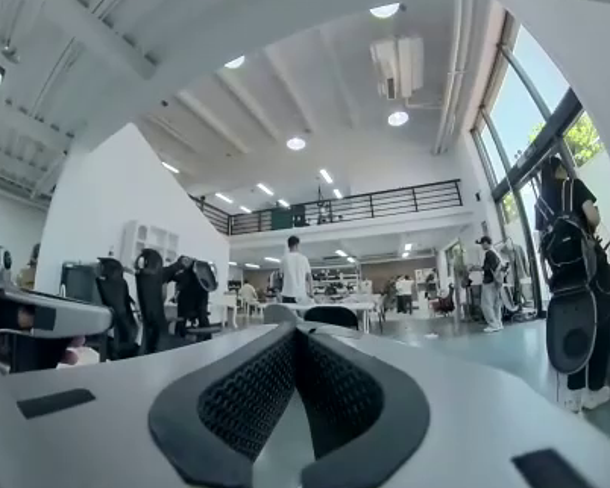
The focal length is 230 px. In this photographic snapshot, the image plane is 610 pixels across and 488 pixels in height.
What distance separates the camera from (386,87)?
383.2cm

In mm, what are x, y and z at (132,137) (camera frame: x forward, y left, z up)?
(3001, 2904, 1711)

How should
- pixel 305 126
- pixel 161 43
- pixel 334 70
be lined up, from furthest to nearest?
1. pixel 305 126
2. pixel 334 70
3. pixel 161 43

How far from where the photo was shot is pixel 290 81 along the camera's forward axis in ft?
15.172

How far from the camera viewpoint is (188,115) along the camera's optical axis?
5.366 metres

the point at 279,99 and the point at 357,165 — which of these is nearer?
the point at 279,99

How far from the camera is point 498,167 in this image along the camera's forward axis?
3.896m

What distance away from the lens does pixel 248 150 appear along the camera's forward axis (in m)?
7.266

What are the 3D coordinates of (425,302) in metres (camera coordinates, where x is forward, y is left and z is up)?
(6.027, -3.348, -1.694)

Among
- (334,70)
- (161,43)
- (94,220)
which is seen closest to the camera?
(161,43)

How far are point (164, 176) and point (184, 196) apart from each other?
57.6 centimetres

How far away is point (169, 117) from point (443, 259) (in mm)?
8827

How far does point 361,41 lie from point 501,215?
4706 mm

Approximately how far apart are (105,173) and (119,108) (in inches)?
67.45

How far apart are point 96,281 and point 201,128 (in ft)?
19.474

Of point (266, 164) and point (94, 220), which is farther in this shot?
point (266, 164)

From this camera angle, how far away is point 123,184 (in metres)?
2.912

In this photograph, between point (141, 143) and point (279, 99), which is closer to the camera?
point (141, 143)

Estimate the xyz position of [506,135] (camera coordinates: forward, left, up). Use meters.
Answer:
(3.259, -3.893, 1.927)

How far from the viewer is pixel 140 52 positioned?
1116mm

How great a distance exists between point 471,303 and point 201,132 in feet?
27.709

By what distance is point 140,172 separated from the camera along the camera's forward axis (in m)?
3.202

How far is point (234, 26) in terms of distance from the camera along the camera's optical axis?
3.239 feet
